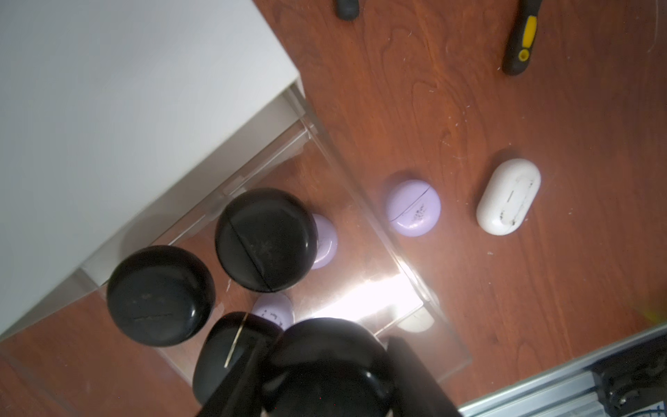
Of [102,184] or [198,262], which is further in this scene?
[198,262]

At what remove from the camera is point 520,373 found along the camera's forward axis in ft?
0.89

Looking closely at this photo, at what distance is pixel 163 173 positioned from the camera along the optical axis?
8.0 cm

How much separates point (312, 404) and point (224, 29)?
4.38 inches

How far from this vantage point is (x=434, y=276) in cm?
24.7

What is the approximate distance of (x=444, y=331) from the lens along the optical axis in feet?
0.85

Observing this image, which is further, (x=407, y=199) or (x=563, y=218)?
(x=563, y=218)

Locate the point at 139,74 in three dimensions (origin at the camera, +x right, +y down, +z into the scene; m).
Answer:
(-0.062, -0.042, 0.076)

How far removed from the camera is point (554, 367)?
0.889 ft

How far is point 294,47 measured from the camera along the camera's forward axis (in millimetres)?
205

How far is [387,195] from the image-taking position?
0.23 metres

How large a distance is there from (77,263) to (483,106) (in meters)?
0.29

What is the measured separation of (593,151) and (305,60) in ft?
0.94

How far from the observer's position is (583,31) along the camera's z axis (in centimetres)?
20.6

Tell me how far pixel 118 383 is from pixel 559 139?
1.711 feet

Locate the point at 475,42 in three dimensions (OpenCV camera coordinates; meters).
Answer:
(0.130, -0.141, 0.207)

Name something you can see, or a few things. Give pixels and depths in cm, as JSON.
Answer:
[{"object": "black case", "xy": [325, 346], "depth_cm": 7.2}, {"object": "desk", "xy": [470, 89], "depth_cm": 21.4}, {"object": "white drawer box", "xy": [107, 107], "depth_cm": 7.7}]

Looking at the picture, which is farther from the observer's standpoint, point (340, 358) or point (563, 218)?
point (563, 218)
